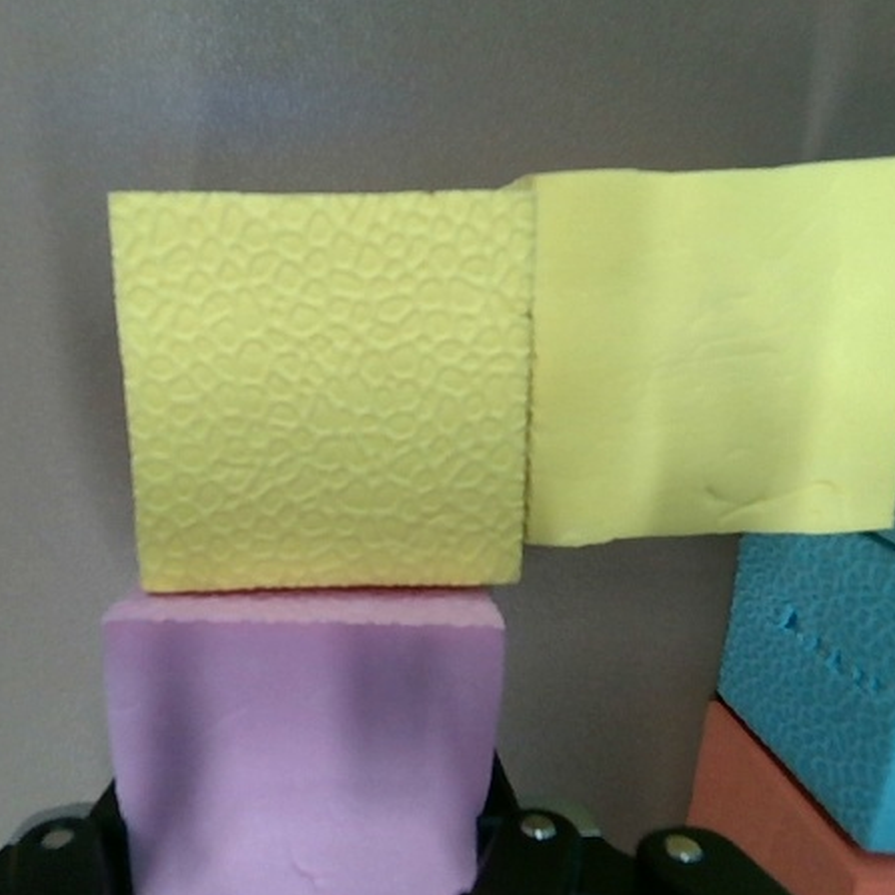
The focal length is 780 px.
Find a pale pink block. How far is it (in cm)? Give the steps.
Position in the image: (305, 733)
Endpoints: (115, 767), (489, 767)
Size in pixels = 489 - 115 = 374 px
Real size ≈ 5.7 cm
Distance from the camera = focal length * real size / size in pixels = 780 * 5.7 / 374 = 11.9 cm
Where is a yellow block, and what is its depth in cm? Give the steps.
Position in the image: (727, 315)
Endpoints: (725, 171), (741, 529)
Size in pixels = sqrt((741 - 725)^2 + (529 - 171)^2) = 358 px
Real size ≈ 5.4 cm
Distance from the camera = focal length * real size / size in pixels = 780 * 5.4 / 358 = 11.8 cm
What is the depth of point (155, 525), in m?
0.115
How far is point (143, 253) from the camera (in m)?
0.105
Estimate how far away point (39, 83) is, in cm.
15.9
